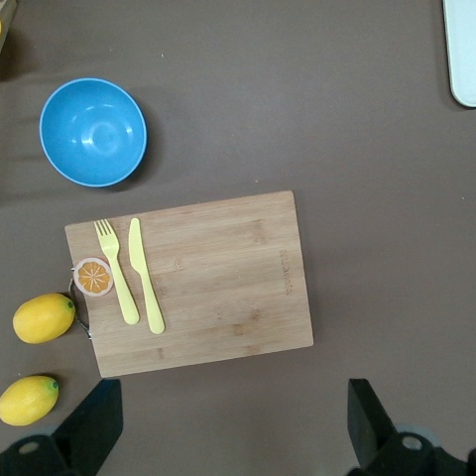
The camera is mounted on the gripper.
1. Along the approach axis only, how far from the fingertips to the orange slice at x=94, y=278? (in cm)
It's 38.7 cm.
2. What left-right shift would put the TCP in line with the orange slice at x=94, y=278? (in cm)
Looks like 22.9 cm to the left.
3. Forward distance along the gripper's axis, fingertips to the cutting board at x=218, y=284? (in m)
About 0.397 m.
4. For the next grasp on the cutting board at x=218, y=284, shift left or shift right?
Going by the photo, left.
